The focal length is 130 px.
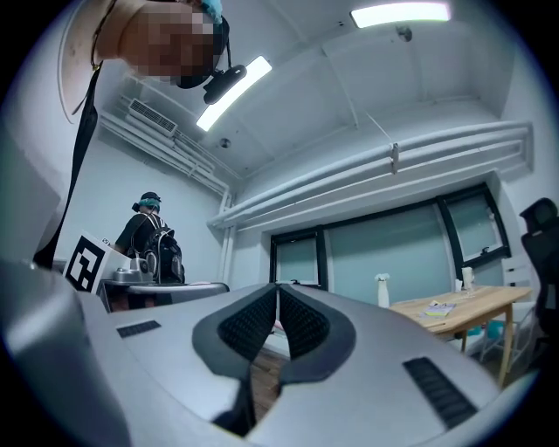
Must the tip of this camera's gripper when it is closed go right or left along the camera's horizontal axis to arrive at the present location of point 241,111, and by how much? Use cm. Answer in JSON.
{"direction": "left", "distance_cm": 59.4}

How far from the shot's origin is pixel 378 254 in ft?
4.334

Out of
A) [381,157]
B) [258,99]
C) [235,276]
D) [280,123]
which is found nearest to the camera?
[381,157]

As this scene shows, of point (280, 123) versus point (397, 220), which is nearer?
point (397, 220)

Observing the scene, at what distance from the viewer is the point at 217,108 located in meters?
1.189

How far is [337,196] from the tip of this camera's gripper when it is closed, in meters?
1.609

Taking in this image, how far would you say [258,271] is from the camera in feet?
6.091

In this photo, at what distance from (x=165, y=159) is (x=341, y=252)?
305.4cm

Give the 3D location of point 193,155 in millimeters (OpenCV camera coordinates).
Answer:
(-1575, -1155, 1977)

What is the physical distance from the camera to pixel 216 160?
2.351 m

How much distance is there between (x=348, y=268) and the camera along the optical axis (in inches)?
57.94

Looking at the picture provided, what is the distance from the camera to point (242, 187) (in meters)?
2.831

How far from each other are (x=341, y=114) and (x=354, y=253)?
2.019 metres

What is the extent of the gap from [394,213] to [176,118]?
3.570 meters

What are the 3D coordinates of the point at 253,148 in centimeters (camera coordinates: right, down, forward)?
(-50.8, -132.7, 225.5)

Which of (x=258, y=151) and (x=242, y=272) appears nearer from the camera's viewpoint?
(x=242, y=272)

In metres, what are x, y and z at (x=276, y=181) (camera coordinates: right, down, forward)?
(-0.078, -0.663, 2.192)

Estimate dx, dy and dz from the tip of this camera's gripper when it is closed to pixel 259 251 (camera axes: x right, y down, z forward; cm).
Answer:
(-32.0, 42.8, 188.1)

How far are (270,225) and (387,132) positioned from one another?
7.112ft

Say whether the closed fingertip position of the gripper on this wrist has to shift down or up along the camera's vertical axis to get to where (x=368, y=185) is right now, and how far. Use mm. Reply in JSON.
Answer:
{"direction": "up", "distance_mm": 438}

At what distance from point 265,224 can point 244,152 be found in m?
1.467

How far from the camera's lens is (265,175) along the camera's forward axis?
245.1cm

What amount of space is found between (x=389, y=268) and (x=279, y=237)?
1603 mm

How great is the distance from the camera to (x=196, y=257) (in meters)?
1.992

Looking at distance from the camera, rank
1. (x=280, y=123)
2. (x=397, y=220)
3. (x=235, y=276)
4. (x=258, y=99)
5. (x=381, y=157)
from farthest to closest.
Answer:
(x=235, y=276), (x=280, y=123), (x=258, y=99), (x=397, y=220), (x=381, y=157)

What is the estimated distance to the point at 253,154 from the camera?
238.1 centimetres
